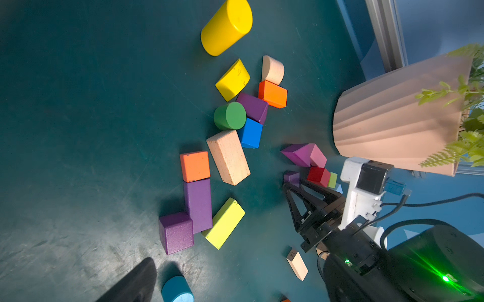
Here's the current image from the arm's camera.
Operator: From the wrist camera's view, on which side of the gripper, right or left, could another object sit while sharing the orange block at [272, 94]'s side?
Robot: Right.
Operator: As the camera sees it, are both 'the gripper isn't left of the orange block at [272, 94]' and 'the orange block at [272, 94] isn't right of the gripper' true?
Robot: No.
